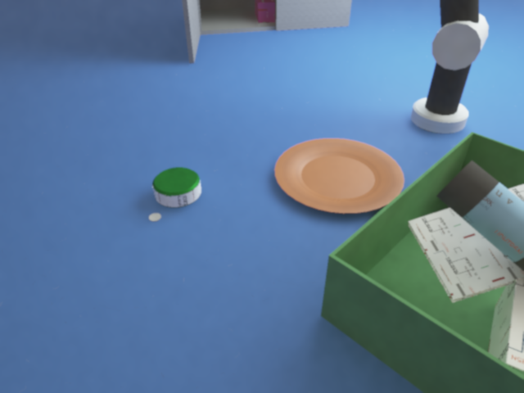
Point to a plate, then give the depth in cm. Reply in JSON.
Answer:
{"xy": [339, 175], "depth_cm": 82.6}

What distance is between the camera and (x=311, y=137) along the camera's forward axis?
0.946 m

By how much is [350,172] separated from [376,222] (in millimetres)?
285

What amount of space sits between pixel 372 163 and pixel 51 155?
2.184 feet

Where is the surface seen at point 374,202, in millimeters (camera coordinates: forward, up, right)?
(748, -11, 198)

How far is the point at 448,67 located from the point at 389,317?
2.001ft

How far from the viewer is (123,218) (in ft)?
2.425

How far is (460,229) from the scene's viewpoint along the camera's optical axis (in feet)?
1.858

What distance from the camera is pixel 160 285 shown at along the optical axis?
24.54 inches

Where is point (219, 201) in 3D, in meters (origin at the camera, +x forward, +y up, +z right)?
(0.774, -0.008, -0.078)

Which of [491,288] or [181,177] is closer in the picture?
[491,288]

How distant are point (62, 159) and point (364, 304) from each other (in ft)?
2.265

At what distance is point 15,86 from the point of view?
116.6cm

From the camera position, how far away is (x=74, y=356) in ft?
1.757

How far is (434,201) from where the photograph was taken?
2.405 feet

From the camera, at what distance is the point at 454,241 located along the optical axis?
0.558 metres

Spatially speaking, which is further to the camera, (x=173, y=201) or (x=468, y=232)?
(x=173, y=201)

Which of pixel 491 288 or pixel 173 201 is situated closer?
pixel 491 288
